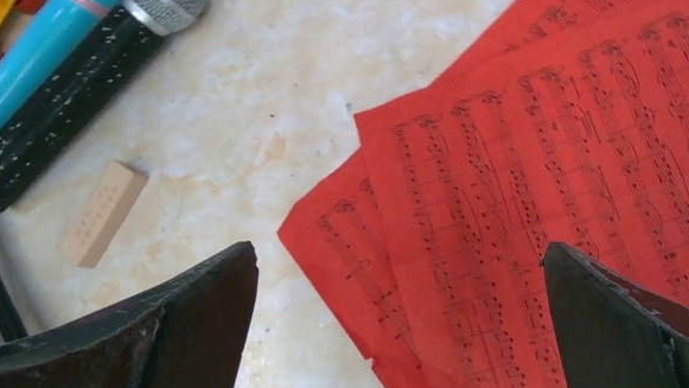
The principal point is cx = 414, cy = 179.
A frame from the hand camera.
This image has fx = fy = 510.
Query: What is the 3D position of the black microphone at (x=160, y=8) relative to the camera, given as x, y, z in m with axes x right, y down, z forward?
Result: (-0.176, -0.118, 0.354)
